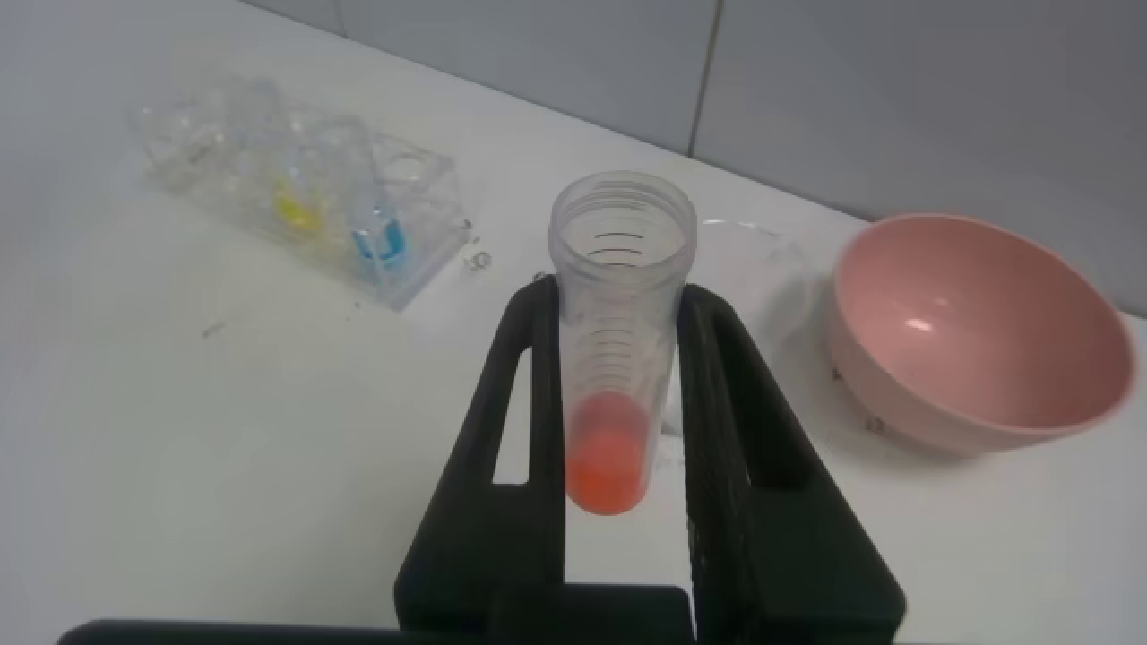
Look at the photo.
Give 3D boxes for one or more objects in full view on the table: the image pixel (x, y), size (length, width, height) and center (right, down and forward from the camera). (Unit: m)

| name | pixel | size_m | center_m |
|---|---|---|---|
| pink bowl | [961, 335] | [0.148, 0.144, 0.074] | [0.219, 0.016, 0.341] |

